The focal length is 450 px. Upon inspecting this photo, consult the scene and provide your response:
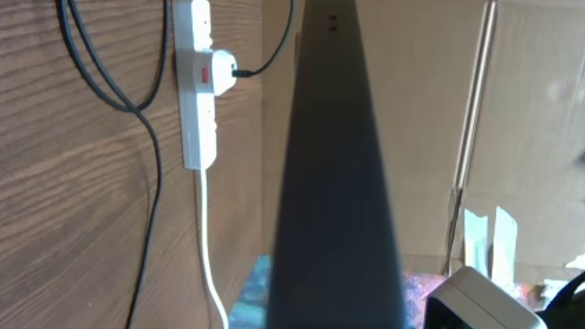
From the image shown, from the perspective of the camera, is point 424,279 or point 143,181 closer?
point 143,181

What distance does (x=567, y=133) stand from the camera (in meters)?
0.85

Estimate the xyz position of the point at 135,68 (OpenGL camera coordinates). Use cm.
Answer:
(-15.3, 9.3, -46.5)

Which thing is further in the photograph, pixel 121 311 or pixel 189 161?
pixel 189 161

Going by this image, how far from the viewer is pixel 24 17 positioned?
1.057 feet

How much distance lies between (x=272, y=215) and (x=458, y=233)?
42.4cm

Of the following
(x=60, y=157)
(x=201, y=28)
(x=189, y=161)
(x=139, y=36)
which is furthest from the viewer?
(x=189, y=161)

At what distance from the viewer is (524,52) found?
827mm

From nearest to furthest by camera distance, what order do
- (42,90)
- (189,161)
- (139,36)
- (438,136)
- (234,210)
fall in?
(42,90), (139,36), (189,161), (234,210), (438,136)

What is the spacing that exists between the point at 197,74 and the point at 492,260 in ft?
2.56

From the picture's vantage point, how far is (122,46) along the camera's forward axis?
0.44 metres

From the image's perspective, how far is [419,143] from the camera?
92.5 cm

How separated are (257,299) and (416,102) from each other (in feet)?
2.01

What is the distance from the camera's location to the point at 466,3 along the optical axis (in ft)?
2.71

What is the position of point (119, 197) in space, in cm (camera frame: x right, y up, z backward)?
(-16.5, -3.3, -45.1)

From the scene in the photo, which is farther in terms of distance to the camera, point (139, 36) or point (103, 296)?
point (139, 36)

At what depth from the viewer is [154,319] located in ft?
1.77

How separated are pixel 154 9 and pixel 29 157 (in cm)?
22.8

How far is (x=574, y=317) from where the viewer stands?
0.17m

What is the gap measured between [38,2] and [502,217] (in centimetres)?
90.2

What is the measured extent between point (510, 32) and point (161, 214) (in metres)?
0.70

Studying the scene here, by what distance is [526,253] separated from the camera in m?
0.95

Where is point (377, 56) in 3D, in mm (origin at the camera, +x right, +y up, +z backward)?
(170, 212, -890)
